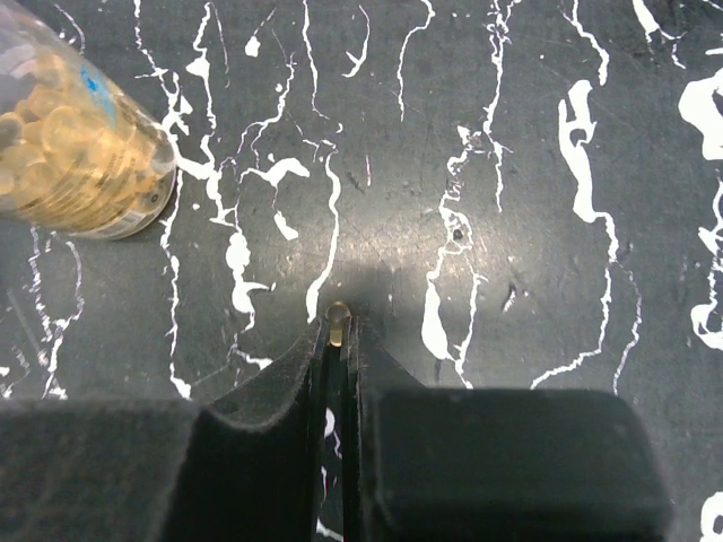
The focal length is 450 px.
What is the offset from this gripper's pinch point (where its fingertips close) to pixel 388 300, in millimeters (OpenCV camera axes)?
(17, -8, 10)

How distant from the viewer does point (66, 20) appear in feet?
0.53

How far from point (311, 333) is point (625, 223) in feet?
0.40

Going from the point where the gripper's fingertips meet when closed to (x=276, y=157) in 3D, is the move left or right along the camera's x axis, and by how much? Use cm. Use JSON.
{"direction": "left", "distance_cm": 2.3}

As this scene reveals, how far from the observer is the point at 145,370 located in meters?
0.16

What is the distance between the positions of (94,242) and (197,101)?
63 millimetres

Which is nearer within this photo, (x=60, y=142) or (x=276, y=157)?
(x=60, y=142)

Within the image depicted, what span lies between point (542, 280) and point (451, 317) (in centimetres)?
3.6

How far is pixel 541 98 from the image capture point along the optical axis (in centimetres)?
16.2

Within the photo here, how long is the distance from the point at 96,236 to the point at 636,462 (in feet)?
0.53

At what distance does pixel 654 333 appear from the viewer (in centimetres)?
15.9

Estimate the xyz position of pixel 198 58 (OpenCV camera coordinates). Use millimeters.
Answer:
(-60, -80, 162)

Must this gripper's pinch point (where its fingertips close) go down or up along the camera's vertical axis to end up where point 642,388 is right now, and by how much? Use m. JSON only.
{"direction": "down", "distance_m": 0.024}

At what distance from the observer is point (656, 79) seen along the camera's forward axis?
0.533 ft

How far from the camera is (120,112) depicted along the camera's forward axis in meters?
0.12

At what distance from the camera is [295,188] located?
161 millimetres

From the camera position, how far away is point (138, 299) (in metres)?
0.16

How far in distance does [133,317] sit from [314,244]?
0.230 feet

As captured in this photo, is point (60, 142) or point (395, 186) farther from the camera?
point (395, 186)

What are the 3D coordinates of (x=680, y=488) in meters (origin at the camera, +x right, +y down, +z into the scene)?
(0.114, 0.076, 0.157)

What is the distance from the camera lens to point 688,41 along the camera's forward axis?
0.535 feet

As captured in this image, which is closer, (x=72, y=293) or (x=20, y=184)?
(x=20, y=184)

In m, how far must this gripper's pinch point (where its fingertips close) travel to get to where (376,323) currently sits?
0.02

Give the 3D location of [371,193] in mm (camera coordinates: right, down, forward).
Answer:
(3, -29, 161)

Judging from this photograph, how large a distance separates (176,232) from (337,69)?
8.3 centimetres
